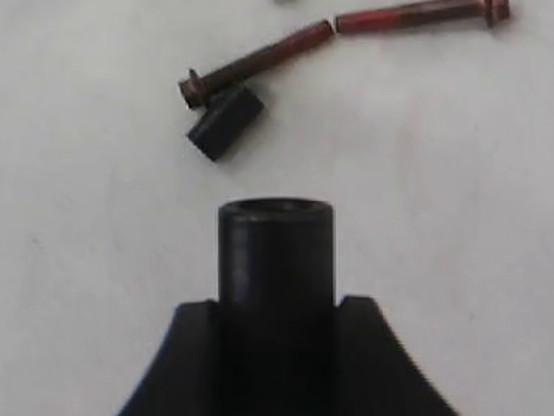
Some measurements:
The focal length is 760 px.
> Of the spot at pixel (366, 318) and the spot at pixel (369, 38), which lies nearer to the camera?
The spot at pixel (366, 318) is closer to the camera.
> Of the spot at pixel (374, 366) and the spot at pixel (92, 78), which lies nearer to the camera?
The spot at pixel (374, 366) is closer to the camera.
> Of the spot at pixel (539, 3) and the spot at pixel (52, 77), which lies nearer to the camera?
The spot at pixel (539, 3) is closer to the camera.
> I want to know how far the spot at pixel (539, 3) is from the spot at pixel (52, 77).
It comes to 22 cm.
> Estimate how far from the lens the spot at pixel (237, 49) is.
Maybe 34 cm.
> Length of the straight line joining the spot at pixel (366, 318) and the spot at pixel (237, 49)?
Around 25 cm.
